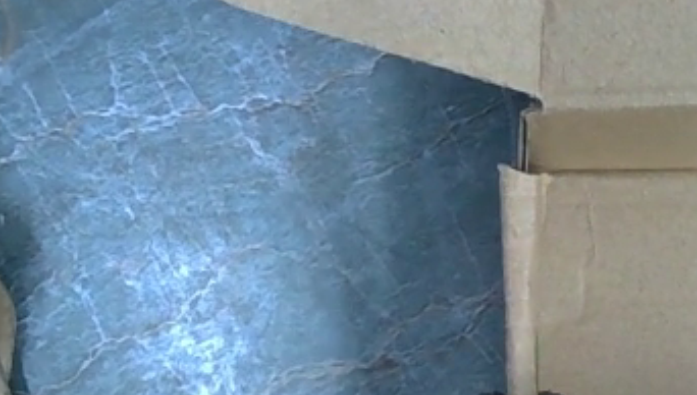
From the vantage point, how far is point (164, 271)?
0.593 feet

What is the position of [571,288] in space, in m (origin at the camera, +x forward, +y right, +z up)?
(0.175, 0.045, -0.018)

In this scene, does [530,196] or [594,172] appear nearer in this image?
[530,196]

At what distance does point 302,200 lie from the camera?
180mm

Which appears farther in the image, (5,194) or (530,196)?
(5,194)

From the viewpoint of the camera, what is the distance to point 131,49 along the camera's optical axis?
181mm

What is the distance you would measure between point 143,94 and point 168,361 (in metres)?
0.051

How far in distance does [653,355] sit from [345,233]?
6.8 cm

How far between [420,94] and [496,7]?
4.8 centimetres

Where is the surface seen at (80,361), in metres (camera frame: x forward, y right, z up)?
(0.181, -0.050, -0.032)

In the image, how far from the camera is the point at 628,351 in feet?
0.569

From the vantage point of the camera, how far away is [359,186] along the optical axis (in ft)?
0.589

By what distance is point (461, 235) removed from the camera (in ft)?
0.588

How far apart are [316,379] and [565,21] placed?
8.9 centimetres

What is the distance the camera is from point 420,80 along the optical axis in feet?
0.588

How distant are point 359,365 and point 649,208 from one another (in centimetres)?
6.7

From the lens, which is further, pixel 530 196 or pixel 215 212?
pixel 215 212

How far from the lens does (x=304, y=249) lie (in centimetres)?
18.0

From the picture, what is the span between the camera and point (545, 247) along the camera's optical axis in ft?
0.575

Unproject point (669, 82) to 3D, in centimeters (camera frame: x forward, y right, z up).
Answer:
(12.7, 4.8, 1.8)
